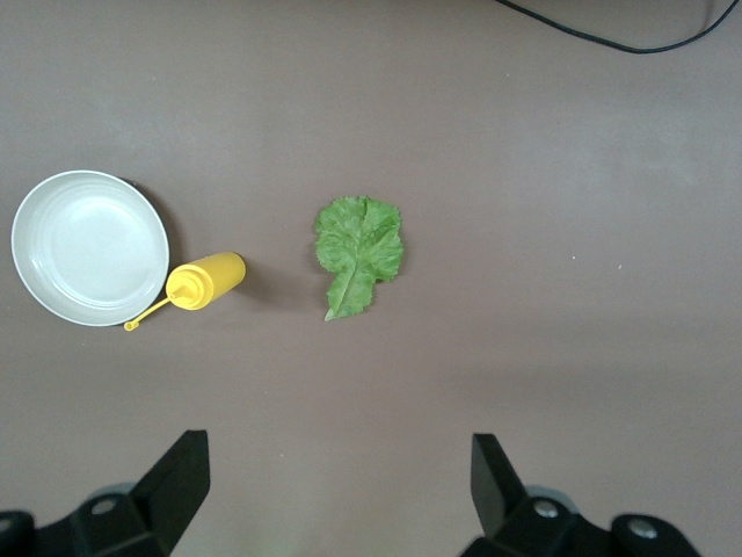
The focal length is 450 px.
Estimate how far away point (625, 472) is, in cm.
64.6
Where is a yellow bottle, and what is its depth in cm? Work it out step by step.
Pixel: (204, 282)
Endpoints: (176, 267), (189, 309)
Apparent size = sqrt((189 - 176)^2 + (309 - 267)^2) = 44 px
True size: about 4.4 cm
Distance from the camera = focal length * true size / apparent size = 450 * 4.4 / 44 = 45.0 cm
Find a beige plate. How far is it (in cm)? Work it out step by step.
Pixel: (91, 247)
Endpoints: (11, 248), (168, 248)
Apparent size = 168 - 11 = 157 px
True size: about 19.7 cm
Distance from the camera = focal length * true size / apparent size = 450 * 19.7 / 157 = 56.5 cm
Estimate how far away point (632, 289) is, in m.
0.601
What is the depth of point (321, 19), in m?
0.543
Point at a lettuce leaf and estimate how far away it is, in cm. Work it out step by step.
Pixel: (358, 250)
Endpoints: (356, 196), (362, 312)
Apparent size = sqrt((362 - 356)^2 + (312 - 196)^2) = 116 px
True size: about 14.9 cm
Distance from the camera = focal length * true size / apparent size = 450 * 14.9 / 116 = 57.8 cm
